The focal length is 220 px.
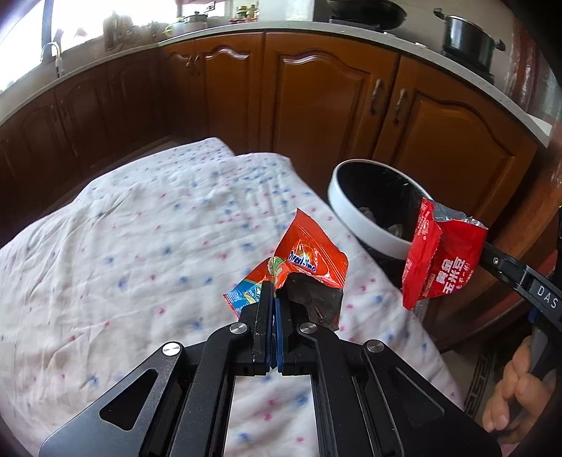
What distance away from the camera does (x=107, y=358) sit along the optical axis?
0.465 ft

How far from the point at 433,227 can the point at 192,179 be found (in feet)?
1.052

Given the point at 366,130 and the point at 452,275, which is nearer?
the point at 452,275

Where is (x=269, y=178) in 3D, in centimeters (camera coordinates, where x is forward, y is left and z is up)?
(32.8, 0.2, 8.0)

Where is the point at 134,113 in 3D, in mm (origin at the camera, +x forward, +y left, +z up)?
(1040, 874, 757)

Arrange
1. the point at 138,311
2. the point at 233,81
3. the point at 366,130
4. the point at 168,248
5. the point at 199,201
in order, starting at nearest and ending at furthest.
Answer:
the point at 138,311 → the point at 168,248 → the point at 199,201 → the point at 366,130 → the point at 233,81

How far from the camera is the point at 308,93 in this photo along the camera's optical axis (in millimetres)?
579

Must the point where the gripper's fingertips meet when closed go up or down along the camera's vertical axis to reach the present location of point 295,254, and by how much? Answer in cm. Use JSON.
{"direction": "up", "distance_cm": 2.2}

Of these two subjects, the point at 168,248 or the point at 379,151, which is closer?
the point at 168,248

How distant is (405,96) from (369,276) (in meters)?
0.493

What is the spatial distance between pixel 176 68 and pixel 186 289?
1266 millimetres

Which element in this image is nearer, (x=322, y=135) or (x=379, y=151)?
(x=379, y=151)

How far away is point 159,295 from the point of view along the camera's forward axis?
0.198 m

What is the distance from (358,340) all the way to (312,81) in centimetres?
67.5

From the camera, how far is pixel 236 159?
361mm

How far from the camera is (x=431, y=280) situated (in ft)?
0.466

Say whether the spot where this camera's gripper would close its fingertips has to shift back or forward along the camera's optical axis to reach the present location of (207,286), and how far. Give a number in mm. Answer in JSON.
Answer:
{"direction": "forward", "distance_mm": 79}

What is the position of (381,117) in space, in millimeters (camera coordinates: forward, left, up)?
(480, -304, 311)

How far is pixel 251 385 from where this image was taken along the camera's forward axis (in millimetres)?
149

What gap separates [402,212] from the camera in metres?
0.360

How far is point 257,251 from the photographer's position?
0.241 meters

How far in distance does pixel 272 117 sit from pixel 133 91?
3.249ft

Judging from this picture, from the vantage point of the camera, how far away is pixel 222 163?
0.348 metres

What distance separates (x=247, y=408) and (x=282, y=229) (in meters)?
0.200

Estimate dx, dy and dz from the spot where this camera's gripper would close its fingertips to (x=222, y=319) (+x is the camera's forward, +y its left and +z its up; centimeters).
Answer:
(5.9, 4.5, -4.8)

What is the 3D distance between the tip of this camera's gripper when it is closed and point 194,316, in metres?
0.104

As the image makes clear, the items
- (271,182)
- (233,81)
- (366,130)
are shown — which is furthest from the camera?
(233,81)
